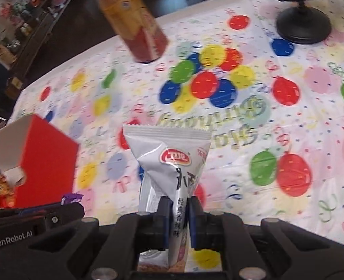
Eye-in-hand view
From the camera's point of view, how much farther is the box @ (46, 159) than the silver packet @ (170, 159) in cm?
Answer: Depth difference is 21.0 cm.
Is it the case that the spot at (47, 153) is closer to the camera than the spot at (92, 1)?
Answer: Yes.
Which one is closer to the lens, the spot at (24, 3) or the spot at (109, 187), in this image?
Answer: The spot at (109, 187).
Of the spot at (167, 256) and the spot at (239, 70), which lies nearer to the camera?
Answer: The closer one is the spot at (167, 256).
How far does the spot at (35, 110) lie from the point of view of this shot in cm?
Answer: Approximately 57.9 cm.
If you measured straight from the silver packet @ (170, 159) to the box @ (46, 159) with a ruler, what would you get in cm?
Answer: It comes to 28.3 cm.
